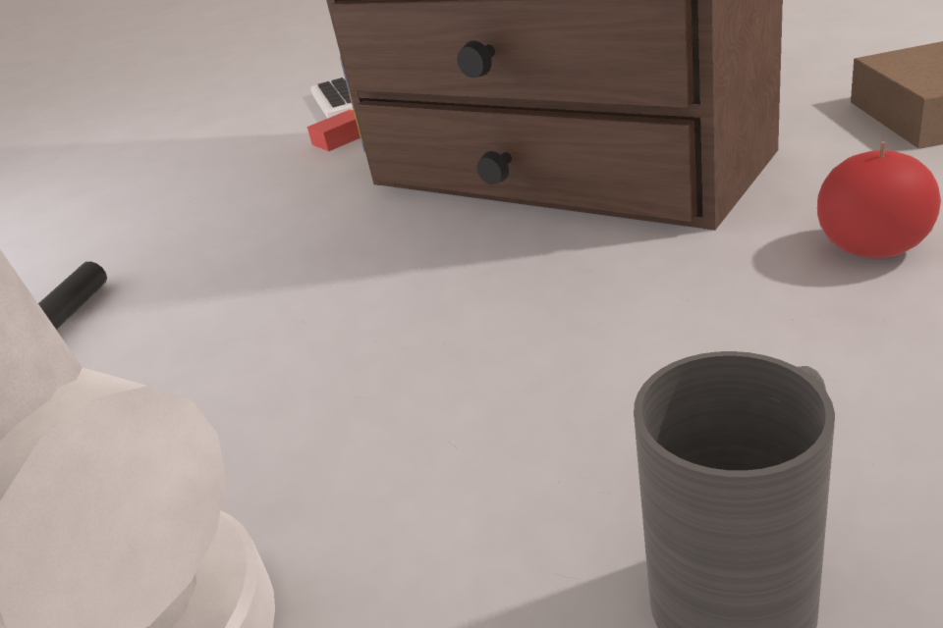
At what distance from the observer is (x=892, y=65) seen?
73.8cm

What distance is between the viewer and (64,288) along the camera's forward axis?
2.266 feet

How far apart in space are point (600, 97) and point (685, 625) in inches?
15.86

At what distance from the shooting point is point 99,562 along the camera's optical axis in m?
0.303

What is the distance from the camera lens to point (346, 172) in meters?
0.868

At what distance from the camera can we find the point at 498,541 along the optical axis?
0.414 meters

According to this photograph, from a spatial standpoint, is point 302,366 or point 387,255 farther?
point 387,255

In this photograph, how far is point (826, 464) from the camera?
0.289 meters

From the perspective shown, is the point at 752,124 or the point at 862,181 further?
the point at 752,124

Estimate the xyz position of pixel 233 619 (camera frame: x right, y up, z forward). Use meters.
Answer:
(-0.104, -0.133, 0.359)

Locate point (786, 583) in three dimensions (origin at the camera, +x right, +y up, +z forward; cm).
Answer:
(11.7, -10.0, 30.6)

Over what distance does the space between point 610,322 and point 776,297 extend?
110 millimetres

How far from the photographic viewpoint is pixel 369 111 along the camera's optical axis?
75.8 cm

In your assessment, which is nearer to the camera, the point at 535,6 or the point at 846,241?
the point at 846,241

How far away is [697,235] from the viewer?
632 millimetres

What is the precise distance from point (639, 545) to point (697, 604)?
77 millimetres

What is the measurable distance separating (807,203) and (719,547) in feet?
1.393

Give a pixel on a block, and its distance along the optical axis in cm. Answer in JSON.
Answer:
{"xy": [334, 130], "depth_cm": 92.5}
